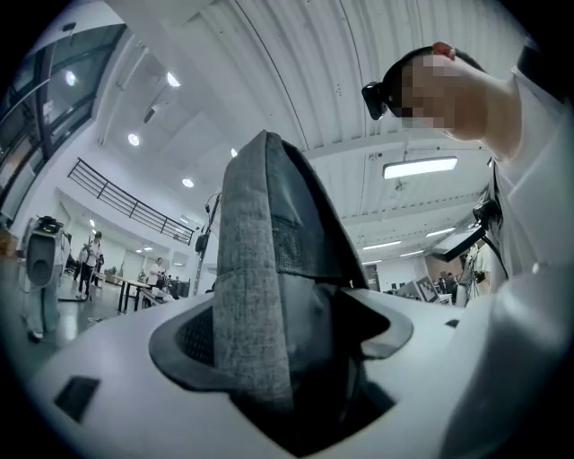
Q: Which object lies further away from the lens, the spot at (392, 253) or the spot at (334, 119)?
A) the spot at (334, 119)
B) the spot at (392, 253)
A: B
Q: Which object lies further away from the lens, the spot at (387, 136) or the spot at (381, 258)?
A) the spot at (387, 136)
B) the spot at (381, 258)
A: B
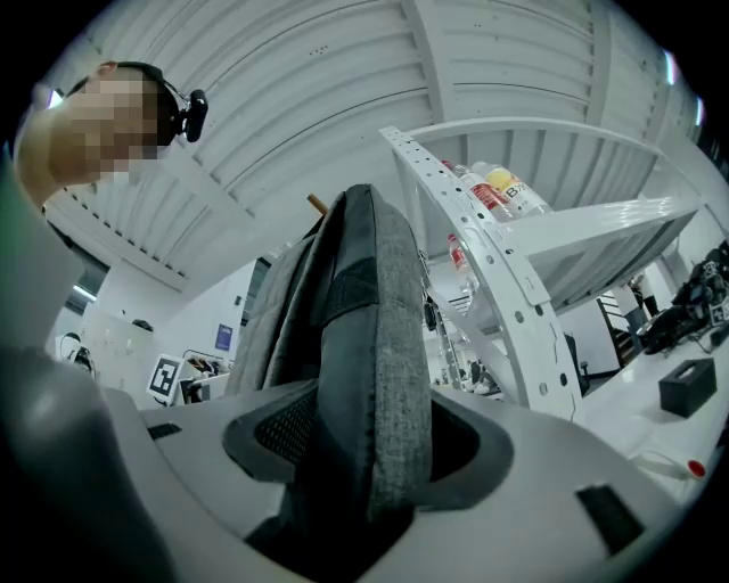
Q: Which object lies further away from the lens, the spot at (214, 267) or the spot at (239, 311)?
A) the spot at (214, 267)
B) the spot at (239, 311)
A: B
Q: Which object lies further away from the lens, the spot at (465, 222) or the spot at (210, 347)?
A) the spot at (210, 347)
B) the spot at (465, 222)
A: A
